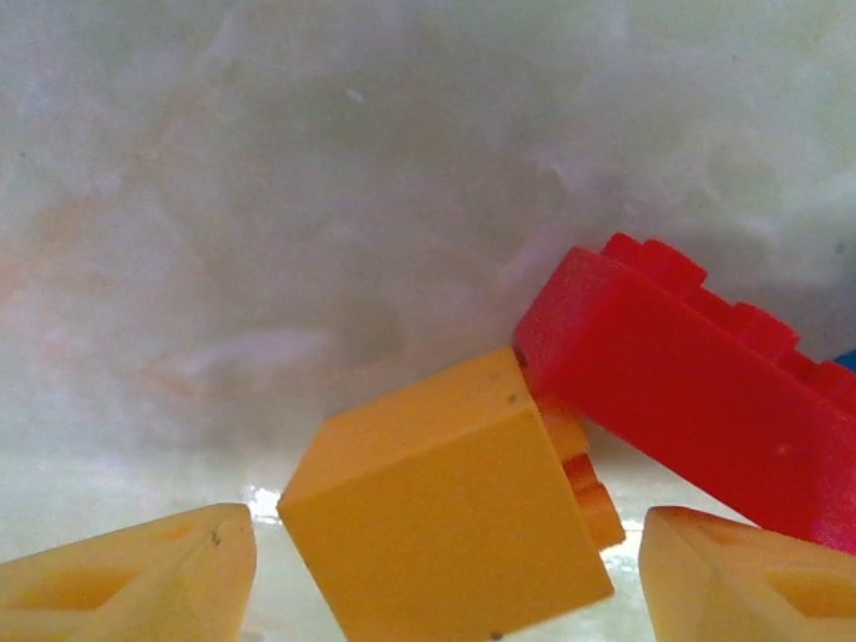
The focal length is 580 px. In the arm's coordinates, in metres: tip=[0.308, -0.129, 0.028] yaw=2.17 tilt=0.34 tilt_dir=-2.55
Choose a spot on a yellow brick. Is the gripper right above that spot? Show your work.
Yellow brick: pixel (431, 515)
Where the gripper would land: (446, 498)
Gap right in the image ≈ -0.002 m
Gap up in the image ≈ 0.005 m, after correcting for the viewing angle (in raw pixels, the point is below the landing spot)
Image right, in the arm's axes = (cos(yaw), sin(yaw)) = (cos(2.17), sin(2.17)) = (-0.564, 0.826)
Image up, in the arm's axes = (-sin(yaw), cos(yaw)) = (-0.826, -0.564)
Move = gap right × image right + gap up × image up = -0.002 × (-0.564, 0.826) + 0.005 × (-0.826, -0.564) = (-0.003, -0.004) m
New position = tip + move = (0.308, -0.129) + (-0.003, -0.004) = (0.305, -0.133) m
Length of the move = √((-0.003)² + (-0.004)²) = 0.005 m
Lined up (within 0.02 m)? 0.005 < 0.02, so yes
